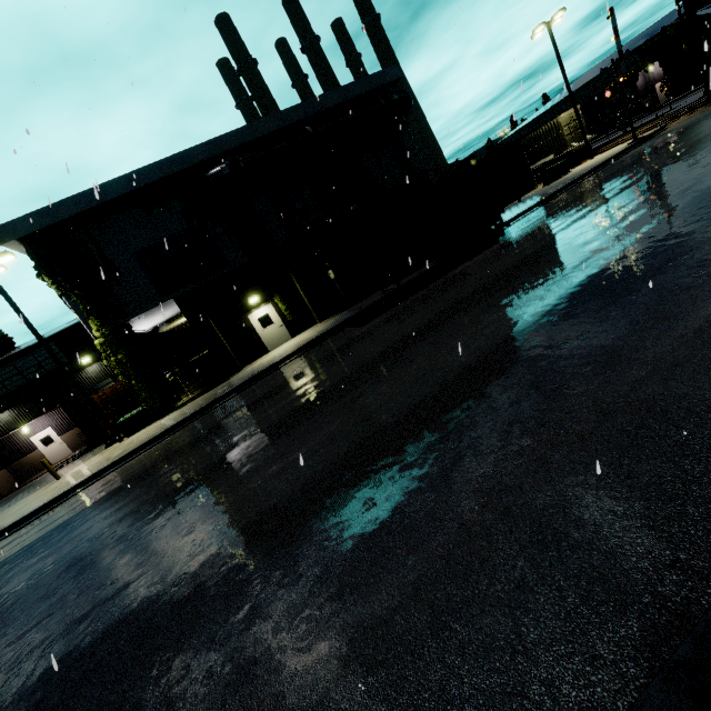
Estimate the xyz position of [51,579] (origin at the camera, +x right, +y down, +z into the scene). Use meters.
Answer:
(-6.03, 4.44, 7.05)

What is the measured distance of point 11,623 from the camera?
20.2 ft

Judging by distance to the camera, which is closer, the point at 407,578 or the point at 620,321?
the point at 407,578

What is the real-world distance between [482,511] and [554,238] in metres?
11.0

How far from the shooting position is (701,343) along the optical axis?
149 inches

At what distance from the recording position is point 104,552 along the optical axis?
22.6 ft

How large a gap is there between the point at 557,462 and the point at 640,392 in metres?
1.21

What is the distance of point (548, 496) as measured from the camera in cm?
307

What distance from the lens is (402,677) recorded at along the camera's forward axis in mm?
2389

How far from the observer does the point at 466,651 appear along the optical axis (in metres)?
2.34

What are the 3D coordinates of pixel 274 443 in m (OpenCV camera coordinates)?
(-1.71, 1.88, 7.55)

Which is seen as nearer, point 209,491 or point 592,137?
point 209,491

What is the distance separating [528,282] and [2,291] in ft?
70.0

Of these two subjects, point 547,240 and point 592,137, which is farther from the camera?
point 592,137

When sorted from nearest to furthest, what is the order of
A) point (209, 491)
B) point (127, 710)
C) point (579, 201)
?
point (127, 710) < point (209, 491) < point (579, 201)

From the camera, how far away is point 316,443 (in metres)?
6.49

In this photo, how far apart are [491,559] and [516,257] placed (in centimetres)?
1112

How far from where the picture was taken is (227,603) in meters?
3.89

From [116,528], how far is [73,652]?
374 cm

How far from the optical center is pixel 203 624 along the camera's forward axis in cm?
378

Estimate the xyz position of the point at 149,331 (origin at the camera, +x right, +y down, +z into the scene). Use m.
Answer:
(-15.43, -1.79, 26.61)

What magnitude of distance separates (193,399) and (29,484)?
47.8ft

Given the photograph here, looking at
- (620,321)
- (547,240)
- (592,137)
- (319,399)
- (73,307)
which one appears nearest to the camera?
(620,321)
